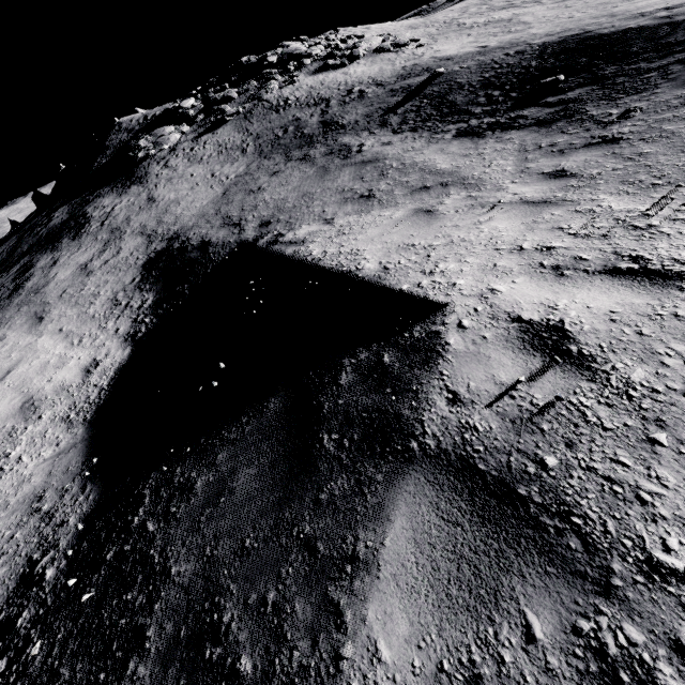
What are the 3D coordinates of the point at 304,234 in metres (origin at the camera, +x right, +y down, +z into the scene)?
(-0.76, -2.16, 6.87)

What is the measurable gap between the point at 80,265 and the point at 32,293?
5.15 ft

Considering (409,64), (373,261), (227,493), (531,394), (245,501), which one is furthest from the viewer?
(409,64)

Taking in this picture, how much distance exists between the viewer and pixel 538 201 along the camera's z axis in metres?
4.45

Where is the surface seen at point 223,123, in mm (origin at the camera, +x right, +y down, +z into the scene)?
(-6392, -11723, 18344)

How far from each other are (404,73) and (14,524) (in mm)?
19434

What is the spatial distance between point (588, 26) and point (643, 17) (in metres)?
2.13

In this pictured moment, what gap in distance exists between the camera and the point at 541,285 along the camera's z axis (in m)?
2.79

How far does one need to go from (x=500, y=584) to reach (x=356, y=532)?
731mm

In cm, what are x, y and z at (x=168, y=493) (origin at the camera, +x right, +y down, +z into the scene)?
(-165, 144, 326)

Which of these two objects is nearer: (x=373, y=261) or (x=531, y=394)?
(x=531, y=394)

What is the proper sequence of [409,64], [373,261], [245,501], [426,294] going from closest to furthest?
1. [245,501]
2. [426,294]
3. [373,261]
4. [409,64]

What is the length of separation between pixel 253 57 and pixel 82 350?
24428 mm

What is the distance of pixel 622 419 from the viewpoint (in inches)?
70.2

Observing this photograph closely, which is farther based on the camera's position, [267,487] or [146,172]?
[146,172]

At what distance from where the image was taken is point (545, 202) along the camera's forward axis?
4.36 m

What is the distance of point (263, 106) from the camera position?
58.7 ft

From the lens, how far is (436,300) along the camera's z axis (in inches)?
121

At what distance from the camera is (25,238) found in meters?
17.7

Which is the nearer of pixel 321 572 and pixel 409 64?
pixel 321 572

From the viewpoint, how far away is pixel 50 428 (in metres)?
5.92

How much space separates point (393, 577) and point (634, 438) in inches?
53.8

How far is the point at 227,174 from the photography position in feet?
44.7
